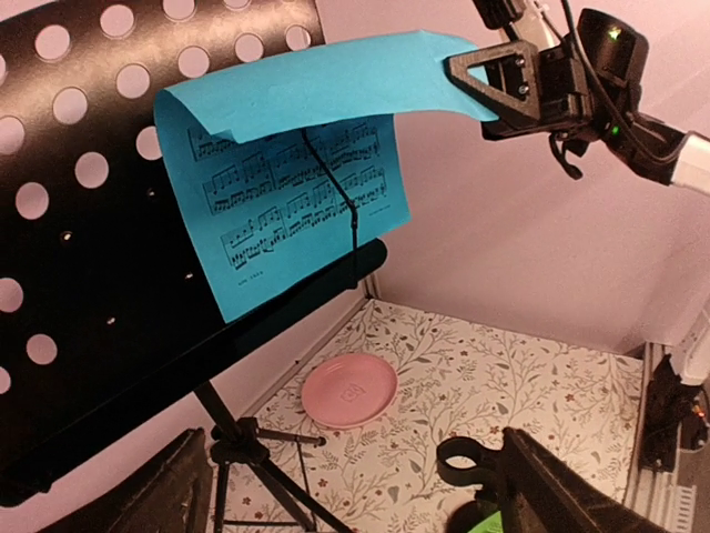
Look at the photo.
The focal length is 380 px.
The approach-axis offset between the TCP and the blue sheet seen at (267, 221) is 20.1 centimetres.
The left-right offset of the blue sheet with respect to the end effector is 6.4 centimetres to the left.
